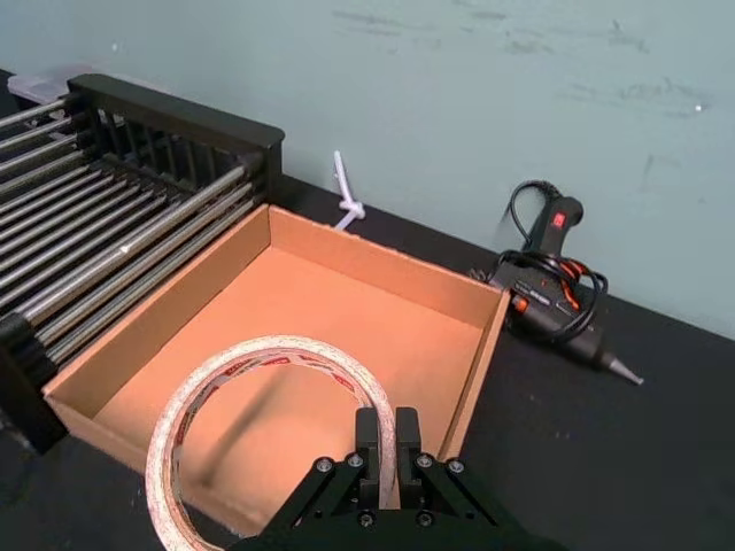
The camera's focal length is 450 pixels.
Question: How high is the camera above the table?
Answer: 24.7 centimeters

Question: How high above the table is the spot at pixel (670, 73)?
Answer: 16.7 centimeters

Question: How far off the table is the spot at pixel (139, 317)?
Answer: 3.8 centimeters

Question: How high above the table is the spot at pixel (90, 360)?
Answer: 3.9 centimeters

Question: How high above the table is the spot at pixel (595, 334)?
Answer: 2.5 centimeters

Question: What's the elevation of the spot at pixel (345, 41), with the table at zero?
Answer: 13.8 centimeters

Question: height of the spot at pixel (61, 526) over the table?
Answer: 0.0 centimeters

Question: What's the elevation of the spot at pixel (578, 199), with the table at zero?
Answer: 6.8 centimeters

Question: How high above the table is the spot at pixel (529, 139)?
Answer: 10.3 centimeters

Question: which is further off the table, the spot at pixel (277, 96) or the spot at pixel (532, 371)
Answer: the spot at pixel (277, 96)

